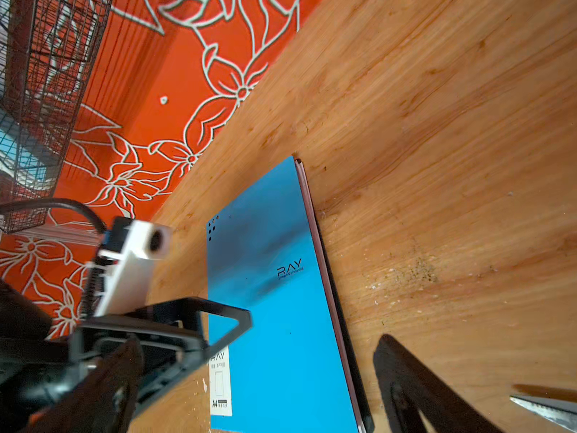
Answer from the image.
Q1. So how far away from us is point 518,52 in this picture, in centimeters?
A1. 22.6

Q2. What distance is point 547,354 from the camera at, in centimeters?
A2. 18.3

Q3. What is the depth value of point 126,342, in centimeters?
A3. 8.2

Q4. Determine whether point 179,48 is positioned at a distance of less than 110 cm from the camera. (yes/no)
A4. Yes.

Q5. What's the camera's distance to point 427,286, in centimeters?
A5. 23.3

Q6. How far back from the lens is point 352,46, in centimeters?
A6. 34.9

